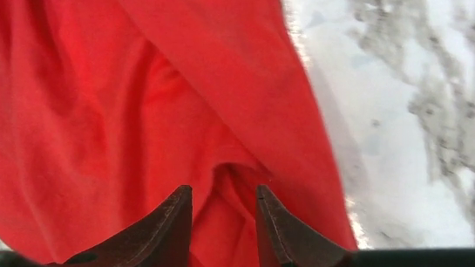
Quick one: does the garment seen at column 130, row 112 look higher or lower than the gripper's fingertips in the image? Higher.
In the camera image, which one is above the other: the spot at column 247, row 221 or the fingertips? The fingertips.
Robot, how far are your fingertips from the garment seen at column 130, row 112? 4 in.
